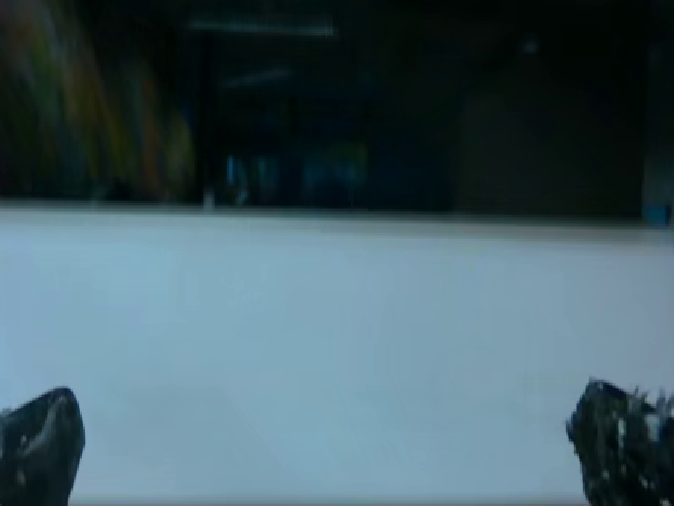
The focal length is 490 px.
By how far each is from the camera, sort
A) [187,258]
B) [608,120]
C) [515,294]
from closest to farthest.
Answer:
[187,258] < [515,294] < [608,120]

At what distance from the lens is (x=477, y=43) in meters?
0.67

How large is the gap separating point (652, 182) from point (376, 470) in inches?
21.31

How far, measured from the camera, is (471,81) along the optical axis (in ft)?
2.19

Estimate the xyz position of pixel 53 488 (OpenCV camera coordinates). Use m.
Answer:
(-0.049, 0.041, 0.083)

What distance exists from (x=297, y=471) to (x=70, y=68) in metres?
0.59

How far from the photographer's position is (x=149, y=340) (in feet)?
1.96

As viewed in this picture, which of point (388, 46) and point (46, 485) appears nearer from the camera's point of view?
point (46, 485)

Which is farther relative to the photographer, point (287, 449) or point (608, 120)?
point (608, 120)

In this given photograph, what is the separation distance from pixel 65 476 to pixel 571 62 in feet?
2.51

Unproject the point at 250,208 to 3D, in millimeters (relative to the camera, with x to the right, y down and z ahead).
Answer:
(-113, -58, 639)

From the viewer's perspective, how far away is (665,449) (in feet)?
0.24

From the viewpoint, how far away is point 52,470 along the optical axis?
8.2cm

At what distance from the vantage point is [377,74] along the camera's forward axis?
655mm

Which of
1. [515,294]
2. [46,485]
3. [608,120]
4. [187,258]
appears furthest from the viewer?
[608,120]

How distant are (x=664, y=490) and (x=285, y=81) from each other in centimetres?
63.7

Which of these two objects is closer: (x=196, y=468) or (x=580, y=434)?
(x=580, y=434)

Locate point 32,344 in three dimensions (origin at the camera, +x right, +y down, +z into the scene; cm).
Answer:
(-37.4, 11.3, 58.5)

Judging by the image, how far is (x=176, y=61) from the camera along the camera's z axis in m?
0.63

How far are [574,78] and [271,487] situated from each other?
2.237ft

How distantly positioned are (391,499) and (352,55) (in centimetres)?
58.6

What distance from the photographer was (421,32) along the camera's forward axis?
659 millimetres

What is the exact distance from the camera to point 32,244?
0.58 m
